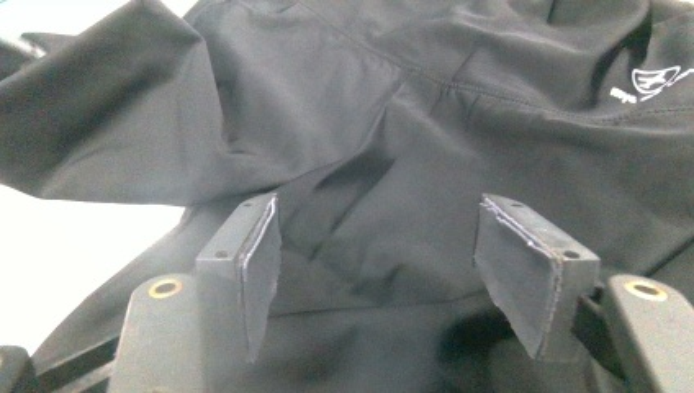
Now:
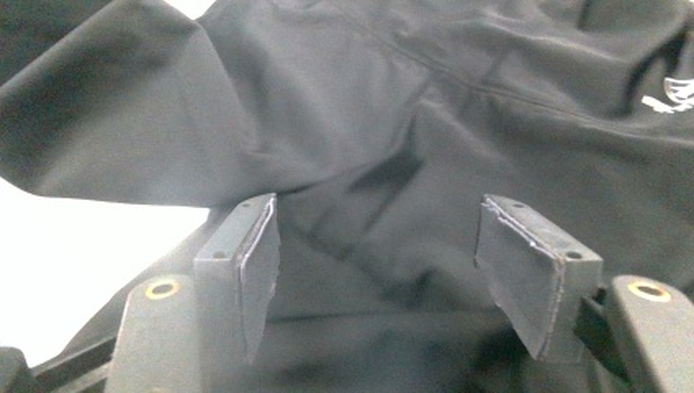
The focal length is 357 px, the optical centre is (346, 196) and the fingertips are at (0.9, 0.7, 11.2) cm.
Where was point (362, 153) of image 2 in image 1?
[333, 151]
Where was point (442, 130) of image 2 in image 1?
[414, 127]
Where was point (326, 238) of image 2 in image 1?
[295, 236]
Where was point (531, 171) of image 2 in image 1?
[500, 164]
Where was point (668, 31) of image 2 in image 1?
[632, 24]
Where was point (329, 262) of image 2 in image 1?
[298, 260]
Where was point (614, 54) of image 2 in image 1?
[581, 48]
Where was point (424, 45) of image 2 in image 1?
[396, 44]
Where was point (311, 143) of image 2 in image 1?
[283, 143]
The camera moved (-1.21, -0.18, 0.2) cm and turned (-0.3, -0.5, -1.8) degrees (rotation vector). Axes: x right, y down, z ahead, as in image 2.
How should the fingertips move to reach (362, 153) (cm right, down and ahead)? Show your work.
Same point in image 1: (333, 151)
Lens distortion: small
Corrected for the turn = (333, 151) rotated by (0.3, 0.5, 1.8) degrees = (338, 149)
Shift in x = 338 - 362 = -24 px
Pixels from centre = 338 - 346 = -8 px
Depth = (focal length * move right - pixels from centre * move ahead) / shift = (357 * (-1.21) - (-8) * 0.2) / (-24) = (-431.97 - (-1.6)) / (-24) = -430.37 / (-24) = 17.9 cm
Right of the camera = (x - centre x) * depth / focal length = (362 - 346) * 17.9 / 357 = 0.8 cm
Down from the camera = (y - centre y) * depth / focal length = (153 - 196) * 17.9 / 357 = -2.2 cm
From the fingertips = (right, down, depth) - fingertips = (0.8, -2.2, 17.9) - (0.9, 0.7, 11.2) = (-0.1, -2.9, 6.7) cm
Is that point where the fingertips would close? no
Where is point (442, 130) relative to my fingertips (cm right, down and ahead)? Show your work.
Same point in image 1: (414, 127)
Lens distortion: small
Corrected for the turn = (414, 127) rotated by (0.3, 0.5, 1.8) degrees = (419, 127)
Shift in x = 419 - 442 = -23 px
Pixels from centre = 419 - 346 = 73 px
Depth = (focal length * move right - pixels from centre * move ahead) / shift = (357 * (-1.21) - 73 * 0.2) / (-23) = (-431.97 - 14.6) / (-23) = -446.57 / (-23) = 19.4 cm
Right of the camera = (x - centre x) * depth / focal length = (442 - 346) * 19.4 / 357 = 5.2 cm
Down from the camera = (y - centre y) * depth / focal length = (130 - 196) * 19.4 / 357 = -3.6 cm
From the fingertips = (right, down, depth) - fingertips = (5.2, -3.6, 19.4) - (0.9, 0.7, 11.2) = (4.3, -4.3, 8.2) cm
Is that point where the fingertips would close? no
